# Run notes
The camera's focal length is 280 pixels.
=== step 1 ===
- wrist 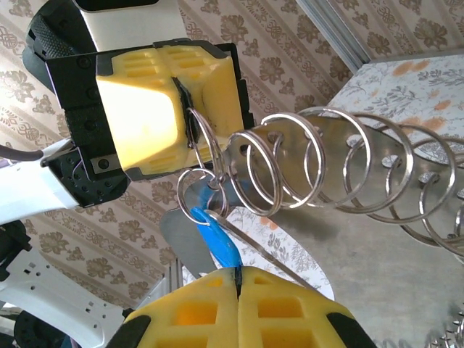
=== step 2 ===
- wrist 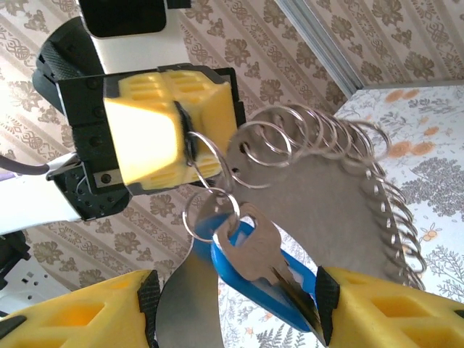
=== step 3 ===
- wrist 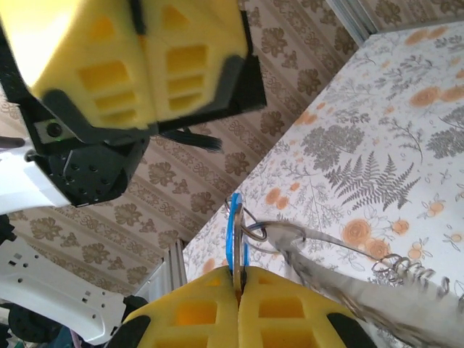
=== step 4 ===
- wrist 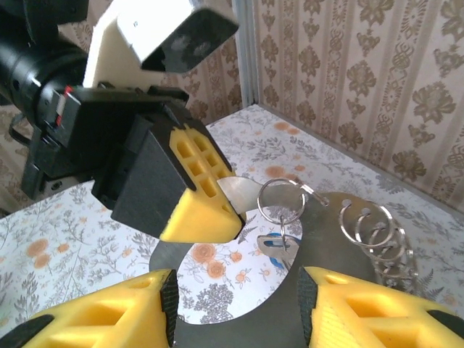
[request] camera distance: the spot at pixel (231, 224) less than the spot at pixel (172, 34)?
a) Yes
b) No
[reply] b
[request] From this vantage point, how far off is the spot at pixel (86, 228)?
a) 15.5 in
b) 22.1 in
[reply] b
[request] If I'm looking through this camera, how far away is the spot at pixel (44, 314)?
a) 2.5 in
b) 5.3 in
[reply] a
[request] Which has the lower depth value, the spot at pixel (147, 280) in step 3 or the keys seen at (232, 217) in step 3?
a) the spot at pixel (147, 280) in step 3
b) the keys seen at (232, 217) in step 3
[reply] b
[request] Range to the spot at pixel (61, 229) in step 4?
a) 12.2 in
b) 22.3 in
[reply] b
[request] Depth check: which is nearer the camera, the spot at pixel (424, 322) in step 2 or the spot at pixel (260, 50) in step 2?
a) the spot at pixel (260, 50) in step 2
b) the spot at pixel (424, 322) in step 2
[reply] b
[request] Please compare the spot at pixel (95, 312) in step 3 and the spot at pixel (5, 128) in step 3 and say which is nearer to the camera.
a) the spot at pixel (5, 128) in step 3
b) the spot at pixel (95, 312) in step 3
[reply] b
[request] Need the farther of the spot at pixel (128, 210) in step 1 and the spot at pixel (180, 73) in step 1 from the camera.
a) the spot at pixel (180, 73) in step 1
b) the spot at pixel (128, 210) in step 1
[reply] b
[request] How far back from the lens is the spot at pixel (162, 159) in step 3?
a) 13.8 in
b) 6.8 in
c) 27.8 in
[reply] c
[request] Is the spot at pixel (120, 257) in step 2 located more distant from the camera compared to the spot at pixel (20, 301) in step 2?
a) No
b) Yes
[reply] b
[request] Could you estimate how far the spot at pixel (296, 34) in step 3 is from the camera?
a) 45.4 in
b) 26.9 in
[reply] b
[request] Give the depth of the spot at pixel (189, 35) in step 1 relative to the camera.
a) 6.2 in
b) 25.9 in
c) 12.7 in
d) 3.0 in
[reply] b
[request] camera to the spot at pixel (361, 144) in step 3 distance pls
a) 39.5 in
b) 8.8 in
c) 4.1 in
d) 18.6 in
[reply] d
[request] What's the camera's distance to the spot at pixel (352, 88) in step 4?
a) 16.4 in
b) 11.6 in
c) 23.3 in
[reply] c
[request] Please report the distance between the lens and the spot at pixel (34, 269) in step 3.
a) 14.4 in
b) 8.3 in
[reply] a
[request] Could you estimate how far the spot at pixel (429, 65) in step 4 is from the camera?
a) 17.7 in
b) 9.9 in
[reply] a
